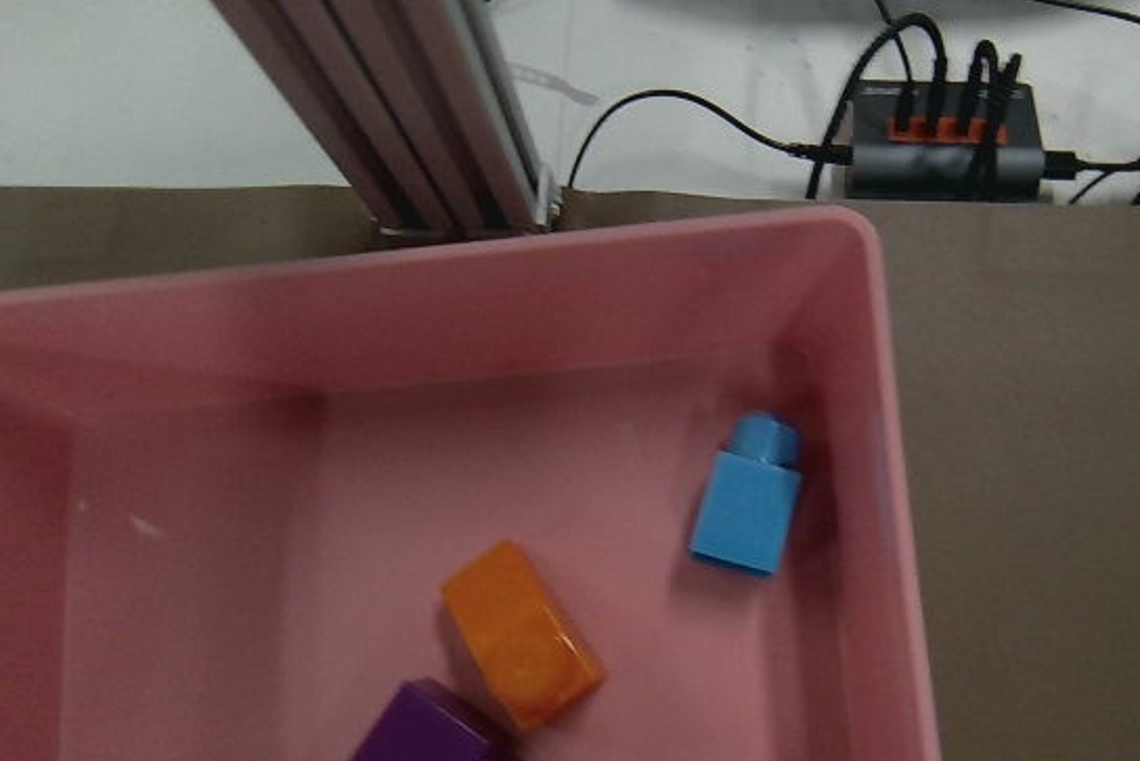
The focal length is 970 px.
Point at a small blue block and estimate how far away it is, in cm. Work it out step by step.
Pixel: (742, 523)
Edge pixels: (730, 568), (773, 418)
Size in the image = sqrt((773 - 730)^2 + (568 - 418)^2) = 156 px
Actual size: about 5.7 cm
Depth = focal length * actual size / size in the image = 970 * 5.7 / 156 = 35.4 cm
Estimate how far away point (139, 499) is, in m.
0.388
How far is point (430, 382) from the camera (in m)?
0.393
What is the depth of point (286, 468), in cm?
38.8
